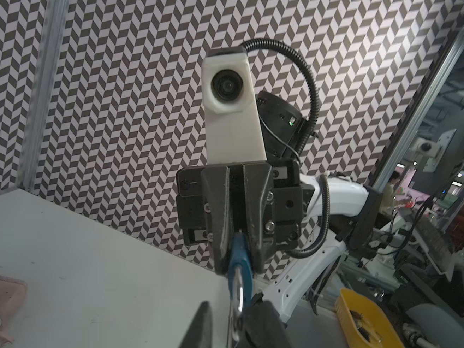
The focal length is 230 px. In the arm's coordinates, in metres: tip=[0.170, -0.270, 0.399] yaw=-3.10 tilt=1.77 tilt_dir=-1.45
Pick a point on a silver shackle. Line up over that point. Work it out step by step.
Silver shackle: at (238, 300)
Where the gripper would land: (232, 316)
Gap right in the picture ≈ 0.001 m
Gap up in the picture ≈ 0.004 m
Picture right, in the arm's axes = (cos(yaw), sin(yaw)) = (cos(-3.10), sin(-3.10)) = (-0.999, -0.042)
Picture up, in the arm's axes = (-sin(yaw), cos(yaw)) = (0.042, -0.999)
Move = gap right × picture right + gap up × picture up = 0.001 × (-0.999, -0.042) + 0.004 × (0.042, -0.999) = (-0.001, -0.004) m
Target = tip + move = (0.170, -0.270) + (-0.001, -0.004) = (0.169, -0.274) m
Length of the move = √((-0.001)² + (-0.004)²) = 0.004 m
Already lined up (within 0.02 m)? 0.004 < 0.02, so yes
